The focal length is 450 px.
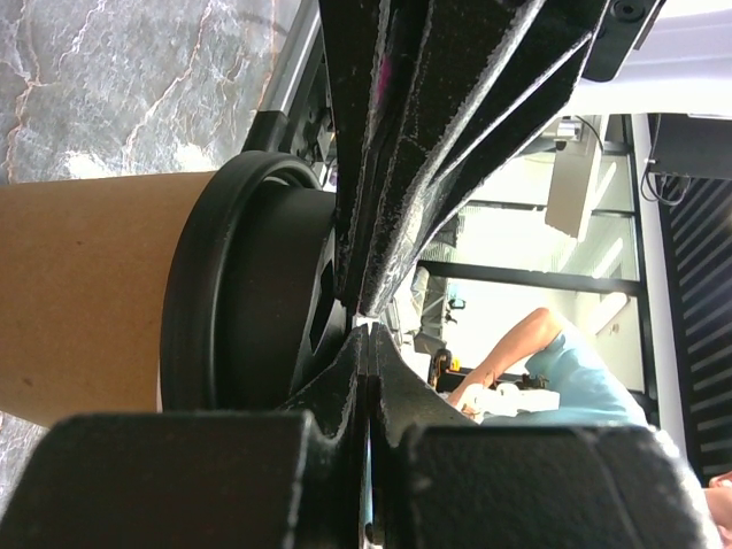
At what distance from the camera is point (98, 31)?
0.543ft

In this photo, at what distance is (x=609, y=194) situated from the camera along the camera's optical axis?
4.009 m

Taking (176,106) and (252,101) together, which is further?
(252,101)

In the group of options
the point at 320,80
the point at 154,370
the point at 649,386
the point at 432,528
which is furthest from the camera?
the point at 649,386

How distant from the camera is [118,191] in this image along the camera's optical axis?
10.0 centimetres

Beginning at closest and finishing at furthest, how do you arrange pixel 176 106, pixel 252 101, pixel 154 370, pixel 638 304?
pixel 154 370, pixel 176 106, pixel 252 101, pixel 638 304

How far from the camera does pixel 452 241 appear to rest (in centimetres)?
409.2

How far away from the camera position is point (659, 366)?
344.9 cm

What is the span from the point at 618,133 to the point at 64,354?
17.278 ft

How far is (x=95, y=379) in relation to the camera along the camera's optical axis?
0.087 m

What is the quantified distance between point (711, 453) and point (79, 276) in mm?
4008

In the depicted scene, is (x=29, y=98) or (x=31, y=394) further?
(x=29, y=98)

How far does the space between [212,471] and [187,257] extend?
0.056 metres

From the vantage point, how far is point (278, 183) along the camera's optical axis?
0.352 ft

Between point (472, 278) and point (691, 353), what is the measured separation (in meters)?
1.754

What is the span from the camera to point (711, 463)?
3.017m

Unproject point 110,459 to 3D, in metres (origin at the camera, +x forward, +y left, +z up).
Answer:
(0.032, 0.018, -0.013)

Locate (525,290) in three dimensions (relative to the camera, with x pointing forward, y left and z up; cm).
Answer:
(406.8, -145.1, -14.1)

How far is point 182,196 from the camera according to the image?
9.2 cm

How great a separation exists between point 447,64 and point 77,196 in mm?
84

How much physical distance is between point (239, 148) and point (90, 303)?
0.209 metres

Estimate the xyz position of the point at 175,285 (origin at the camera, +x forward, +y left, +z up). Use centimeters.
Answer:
(7.9, 3.3, -0.2)
